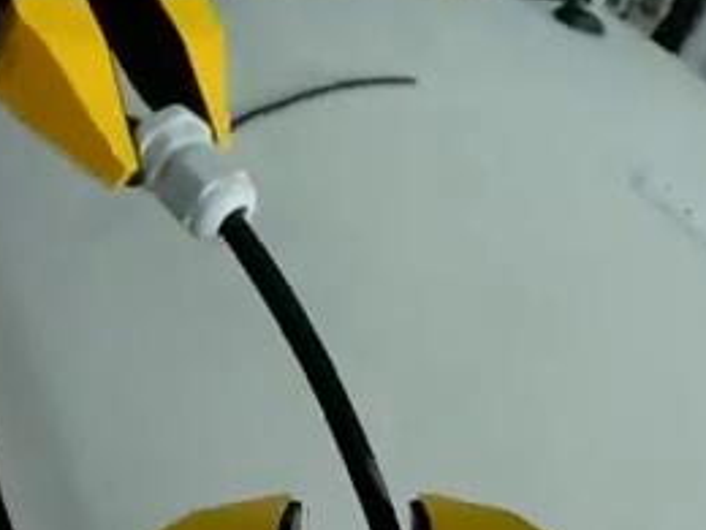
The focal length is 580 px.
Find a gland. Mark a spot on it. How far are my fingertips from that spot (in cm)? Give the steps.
Where the fingertips would meet: pixel (348, 484), depth ~ 12.5 cm
Gland: pixel (191, 172), depth ~ 11.3 cm
Ahead = object depth - fingertip depth = 11.3 - 12.5 = -1.2 cm
Right of the fingertips ~ -3.2 cm
Down from the fingertips ~ -7.2 cm
Total distance = sqrt(ahead**2 + right**2 + down**2) = sqrt((-1.2)**2 + (-3.2)**2 + (-7.2)**2) = 8.0 cm
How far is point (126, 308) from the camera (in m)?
0.29
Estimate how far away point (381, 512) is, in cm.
11.4
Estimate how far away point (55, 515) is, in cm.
19.9
